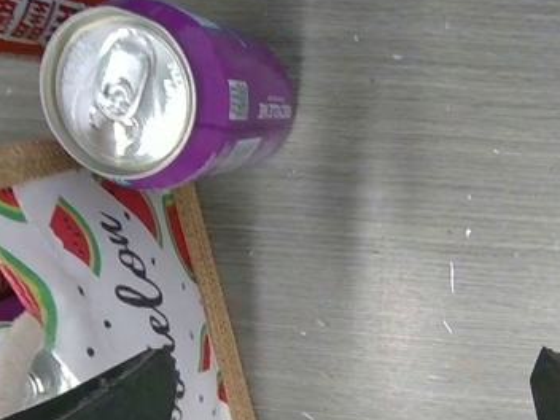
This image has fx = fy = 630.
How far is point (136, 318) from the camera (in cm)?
24.7
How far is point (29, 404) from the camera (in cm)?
23.9
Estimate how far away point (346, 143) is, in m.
0.310
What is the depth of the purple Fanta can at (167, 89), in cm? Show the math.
Actual size ≈ 6.0 cm
Edges: (128, 183), (198, 17)
Size in pixels = √((198 - 128)² + (183 - 17)²) = 180 px
Depth = focal length · actual size / size in pixels = 630 · 6.0 / 180 = 21.0 cm
